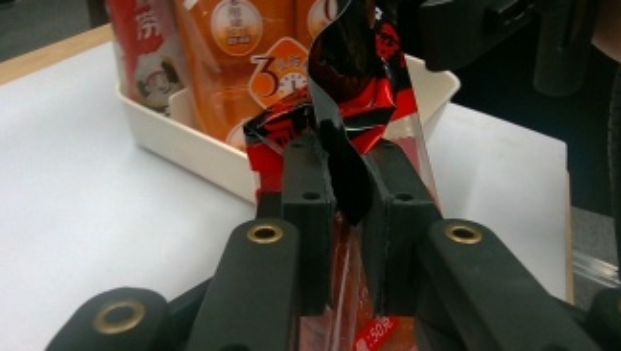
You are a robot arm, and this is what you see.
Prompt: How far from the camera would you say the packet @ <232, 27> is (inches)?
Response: 10.7 in

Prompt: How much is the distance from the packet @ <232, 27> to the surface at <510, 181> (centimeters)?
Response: 27.3 cm

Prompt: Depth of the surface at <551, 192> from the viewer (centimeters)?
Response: 37.0 cm

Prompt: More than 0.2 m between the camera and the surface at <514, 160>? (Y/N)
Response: Y

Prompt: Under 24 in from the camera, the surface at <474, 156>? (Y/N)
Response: Y

